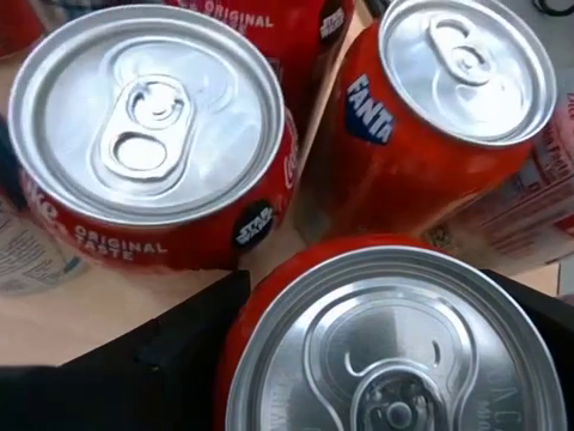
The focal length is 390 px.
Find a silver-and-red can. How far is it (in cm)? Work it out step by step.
Location: (383, 341)
Opposite edges: (229, 332), (537, 332)
Size in pixels = 537 - 229 = 308 px
Actual size ≈ 5.7 cm
Distance from the camera = focal length × actual size / size in pixels = 390 × 5.7 / 308 = 7.2 cm
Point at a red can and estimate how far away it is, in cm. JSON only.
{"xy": [441, 108], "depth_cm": 10.2}
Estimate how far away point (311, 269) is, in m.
0.071
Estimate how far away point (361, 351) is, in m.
0.067
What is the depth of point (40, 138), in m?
0.080
